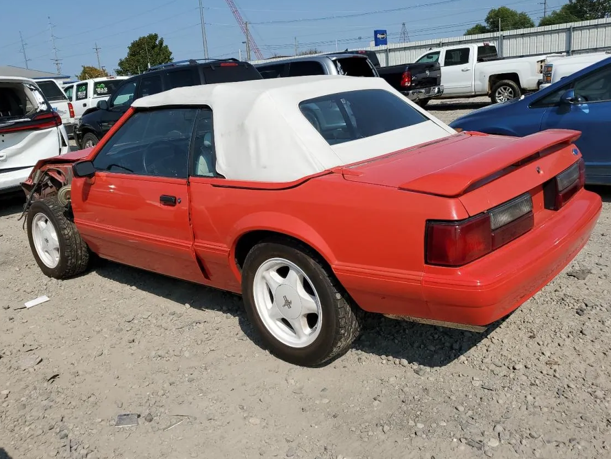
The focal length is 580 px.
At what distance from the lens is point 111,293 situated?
475cm

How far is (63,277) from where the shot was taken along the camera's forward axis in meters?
5.09

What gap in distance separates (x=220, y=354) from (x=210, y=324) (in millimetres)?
437

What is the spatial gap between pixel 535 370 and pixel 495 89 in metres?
14.4

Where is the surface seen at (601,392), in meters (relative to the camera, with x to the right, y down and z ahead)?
(1.44, 0.79, 2.83)

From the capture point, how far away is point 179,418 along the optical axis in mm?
2970

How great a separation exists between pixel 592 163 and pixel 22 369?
5.24 metres

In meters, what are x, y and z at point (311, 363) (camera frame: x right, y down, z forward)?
(0.03, 0.75, 3.24)

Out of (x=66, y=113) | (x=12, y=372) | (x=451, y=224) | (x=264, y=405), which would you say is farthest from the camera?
(x=66, y=113)

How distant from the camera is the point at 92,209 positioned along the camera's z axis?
14.6ft

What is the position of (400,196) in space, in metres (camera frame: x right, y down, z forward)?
(0.43, -0.15, 2.64)

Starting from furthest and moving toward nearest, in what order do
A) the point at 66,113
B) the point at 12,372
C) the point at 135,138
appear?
the point at 66,113 > the point at 135,138 > the point at 12,372

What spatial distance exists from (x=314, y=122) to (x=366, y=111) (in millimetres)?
532

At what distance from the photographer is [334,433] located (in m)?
2.74

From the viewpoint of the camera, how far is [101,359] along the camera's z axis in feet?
12.0

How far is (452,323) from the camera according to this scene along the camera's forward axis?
2.69 metres

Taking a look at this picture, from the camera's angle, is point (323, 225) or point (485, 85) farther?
point (485, 85)

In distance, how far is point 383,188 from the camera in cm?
271

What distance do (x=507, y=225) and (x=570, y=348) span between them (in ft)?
3.23

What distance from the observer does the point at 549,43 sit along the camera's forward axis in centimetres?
2812

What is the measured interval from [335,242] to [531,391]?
1227 mm

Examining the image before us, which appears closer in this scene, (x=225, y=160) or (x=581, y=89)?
(x=225, y=160)

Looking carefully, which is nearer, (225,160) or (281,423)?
(281,423)
